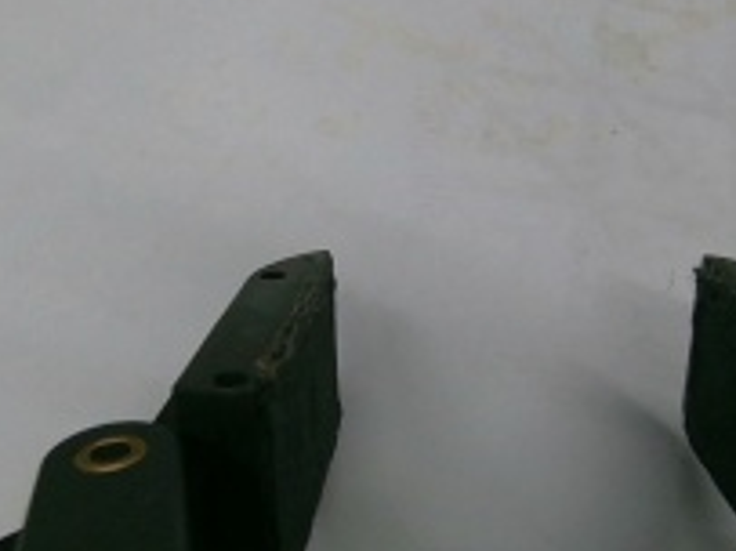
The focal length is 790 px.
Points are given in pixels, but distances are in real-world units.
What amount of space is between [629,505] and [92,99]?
0.119m

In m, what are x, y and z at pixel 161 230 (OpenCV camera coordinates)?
(-0.035, -0.008, 0.140)

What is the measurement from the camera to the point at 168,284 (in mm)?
135

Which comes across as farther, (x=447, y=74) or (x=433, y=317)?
(x=447, y=74)

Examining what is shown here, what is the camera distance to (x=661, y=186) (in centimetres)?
14.6

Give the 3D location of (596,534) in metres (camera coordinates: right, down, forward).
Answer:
(0.029, 0.033, 0.096)

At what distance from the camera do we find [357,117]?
0.502 ft

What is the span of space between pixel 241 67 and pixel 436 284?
61 millimetres

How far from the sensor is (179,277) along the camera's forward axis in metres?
0.135

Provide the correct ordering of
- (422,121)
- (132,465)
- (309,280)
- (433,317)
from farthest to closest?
(422,121)
(433,317)
(309,280)
(132,465)

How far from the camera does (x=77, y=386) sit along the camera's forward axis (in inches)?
4.53

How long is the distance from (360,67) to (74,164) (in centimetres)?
5.7

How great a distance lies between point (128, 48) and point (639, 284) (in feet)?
0.354

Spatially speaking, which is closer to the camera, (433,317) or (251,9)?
(433,317)

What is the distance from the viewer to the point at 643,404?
0.375ft

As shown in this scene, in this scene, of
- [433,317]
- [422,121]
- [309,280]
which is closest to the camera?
[309,280]

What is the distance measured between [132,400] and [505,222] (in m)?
0.070

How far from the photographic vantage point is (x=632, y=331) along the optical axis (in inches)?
4.83

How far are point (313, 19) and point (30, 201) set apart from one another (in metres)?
0.066

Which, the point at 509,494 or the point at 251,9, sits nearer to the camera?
the point at 509,494

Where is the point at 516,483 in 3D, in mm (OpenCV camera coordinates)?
(19, 27, 100)

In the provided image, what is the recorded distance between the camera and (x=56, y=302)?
13.3 centimetres

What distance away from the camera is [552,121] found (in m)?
0.153
